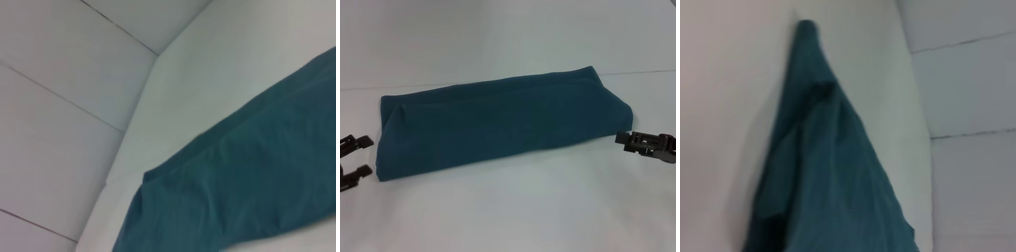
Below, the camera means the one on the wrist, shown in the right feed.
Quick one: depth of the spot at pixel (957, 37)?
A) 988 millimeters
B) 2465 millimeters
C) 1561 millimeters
A
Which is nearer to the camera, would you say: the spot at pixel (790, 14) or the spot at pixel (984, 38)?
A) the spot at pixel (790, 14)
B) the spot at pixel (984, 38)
A
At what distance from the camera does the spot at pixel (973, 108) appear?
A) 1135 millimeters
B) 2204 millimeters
A
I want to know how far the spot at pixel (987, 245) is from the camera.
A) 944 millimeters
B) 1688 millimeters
A
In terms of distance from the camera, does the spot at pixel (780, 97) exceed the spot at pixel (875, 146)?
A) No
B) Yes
A
